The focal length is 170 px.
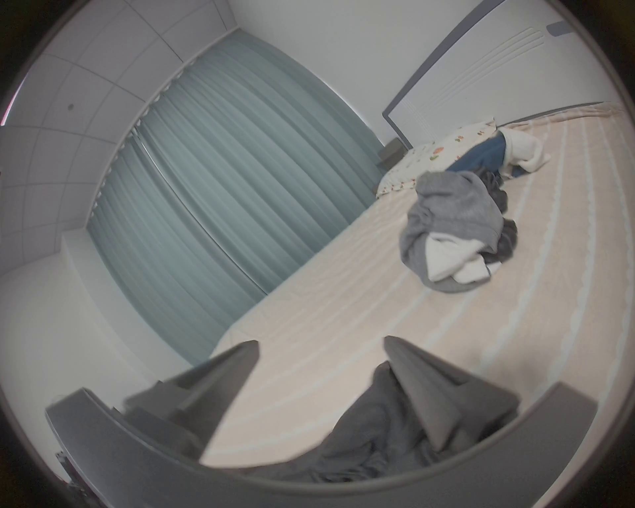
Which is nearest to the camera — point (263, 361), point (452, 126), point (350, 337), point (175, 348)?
point (350, 337)

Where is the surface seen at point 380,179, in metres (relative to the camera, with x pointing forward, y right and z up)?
(1.402, 0.564, 0.669)

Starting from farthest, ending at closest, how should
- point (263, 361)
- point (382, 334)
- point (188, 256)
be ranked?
1. point (188, 256)
2. point (263, 361)
3. point (382, 334)

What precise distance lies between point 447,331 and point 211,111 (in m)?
2.070

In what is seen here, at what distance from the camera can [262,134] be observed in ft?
4.081

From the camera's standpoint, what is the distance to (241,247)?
144.9 centimetres

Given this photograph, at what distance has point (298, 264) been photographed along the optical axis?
1.512 meters

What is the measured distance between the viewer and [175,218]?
133.9 cm

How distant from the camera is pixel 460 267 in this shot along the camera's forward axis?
0.200 m

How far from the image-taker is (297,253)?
4.891ft

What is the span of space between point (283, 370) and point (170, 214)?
5.845 feet

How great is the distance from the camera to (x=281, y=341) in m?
0.495

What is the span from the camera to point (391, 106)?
84.8cm

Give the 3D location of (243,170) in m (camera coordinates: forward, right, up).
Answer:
(1.303, -0.626, 0.708)

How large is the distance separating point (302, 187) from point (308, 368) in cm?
132.1

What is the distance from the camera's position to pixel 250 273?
1.507 m

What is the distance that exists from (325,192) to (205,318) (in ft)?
5.806

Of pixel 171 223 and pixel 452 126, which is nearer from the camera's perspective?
pixel 452 126

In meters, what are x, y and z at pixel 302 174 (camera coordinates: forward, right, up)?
(1.347, -0.120, 0.663)

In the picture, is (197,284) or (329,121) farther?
(197,284)

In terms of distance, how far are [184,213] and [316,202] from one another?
123.9cm

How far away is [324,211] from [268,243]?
22.11 inches

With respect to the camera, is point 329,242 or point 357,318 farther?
point 329,242
